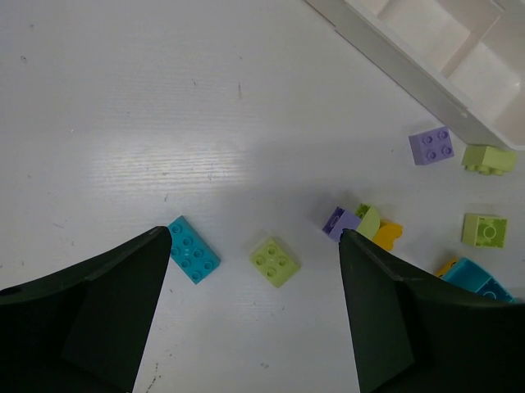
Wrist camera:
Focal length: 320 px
Q: For a robot that picked up the cyan lego at x=194, y=249, which way would it carry it to reach the purple lego at x=340, y=221, left or right in the frame?
A: right
Q: The cyan lego at x=194, y=249 stays where it is. Does the lime lego at x=275, y=261 need to be moved left or right to reach it?
A: left
